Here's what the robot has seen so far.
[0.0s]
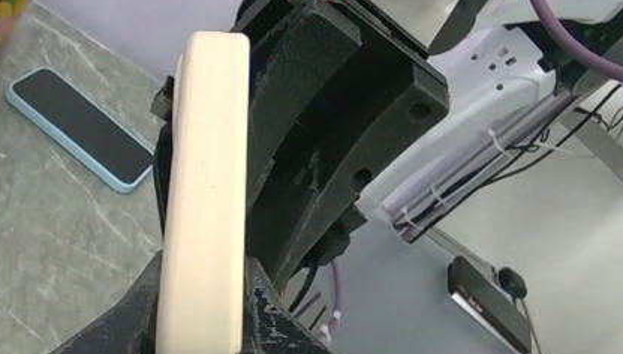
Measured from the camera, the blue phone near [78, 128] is 60.8 centimetres away.
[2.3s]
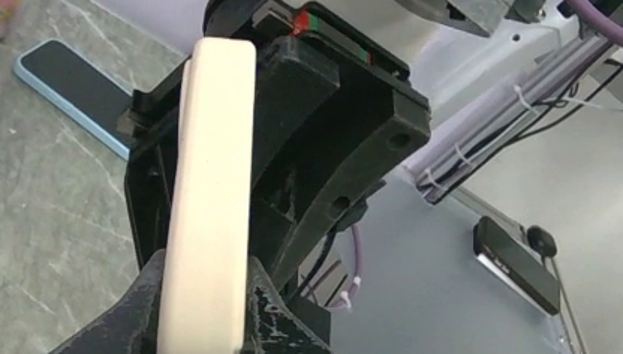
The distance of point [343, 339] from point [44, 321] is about 29.6 centimetres.
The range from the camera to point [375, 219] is 80.8 centimetres.
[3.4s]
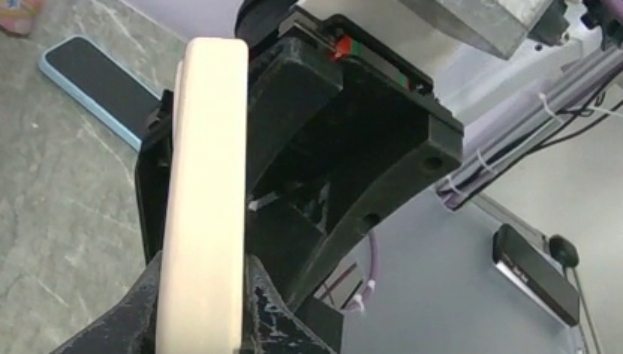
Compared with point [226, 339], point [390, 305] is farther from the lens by 61.7 centimetres.
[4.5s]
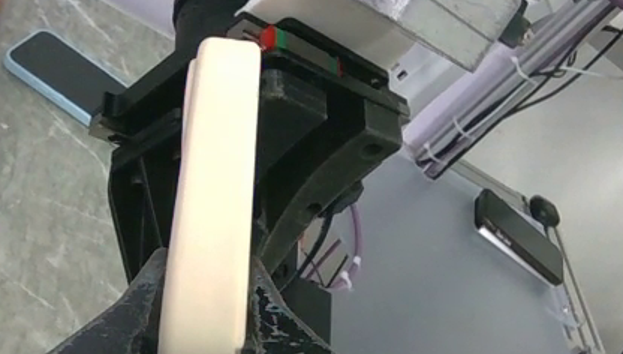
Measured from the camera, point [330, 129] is 21.8 centimetres away.
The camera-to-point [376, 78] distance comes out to 22.2 centimetres.
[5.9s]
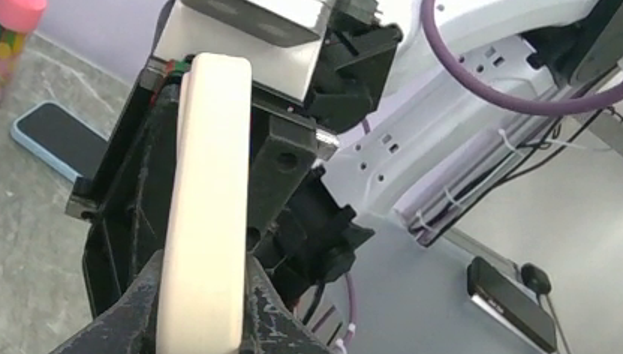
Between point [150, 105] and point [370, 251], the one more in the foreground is point [150, 105].
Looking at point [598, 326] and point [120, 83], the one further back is point [598, 326].
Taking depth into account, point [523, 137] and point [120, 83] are 51.2 centimetres apart.
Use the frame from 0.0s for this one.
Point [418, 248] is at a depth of 96.1 centimetres.
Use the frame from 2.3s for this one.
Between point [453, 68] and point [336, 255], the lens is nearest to point [453, 68].
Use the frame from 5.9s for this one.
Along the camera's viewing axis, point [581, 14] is 46.4 centimetres out.
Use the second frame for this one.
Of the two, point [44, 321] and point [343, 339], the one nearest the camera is point [44, 321].
